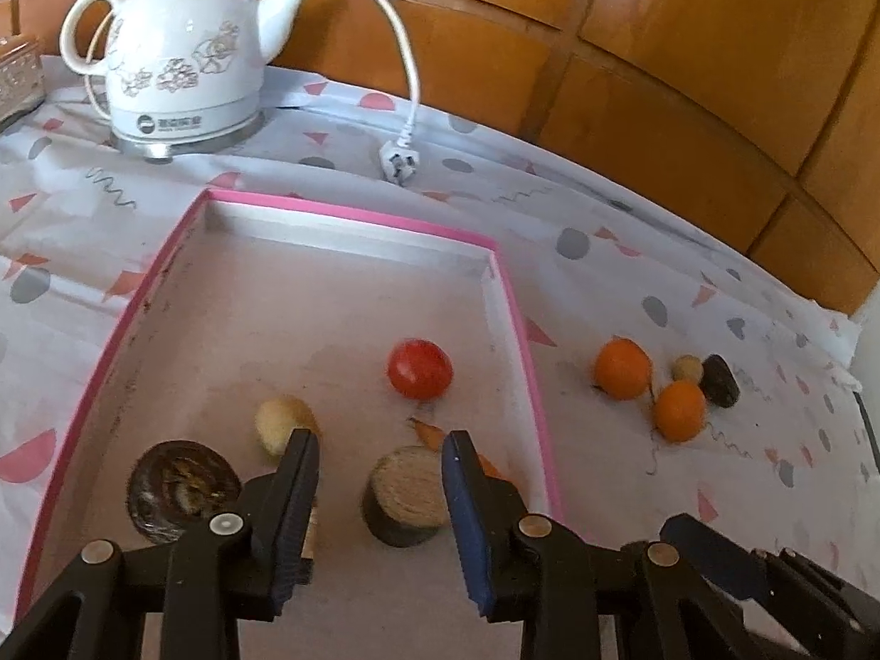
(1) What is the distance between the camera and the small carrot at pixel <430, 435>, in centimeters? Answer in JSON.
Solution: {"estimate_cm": 19.1}
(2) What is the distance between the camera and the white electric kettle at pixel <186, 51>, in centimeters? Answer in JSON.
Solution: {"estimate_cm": 26.1}
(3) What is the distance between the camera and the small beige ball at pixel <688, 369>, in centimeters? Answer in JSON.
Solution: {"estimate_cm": 26.7}
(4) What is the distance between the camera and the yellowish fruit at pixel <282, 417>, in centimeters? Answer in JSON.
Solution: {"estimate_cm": 16.1}
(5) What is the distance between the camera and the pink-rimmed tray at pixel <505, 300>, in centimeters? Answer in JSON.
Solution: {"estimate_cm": 23.6}
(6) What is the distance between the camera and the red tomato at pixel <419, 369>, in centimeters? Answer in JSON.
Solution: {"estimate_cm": 19.3}
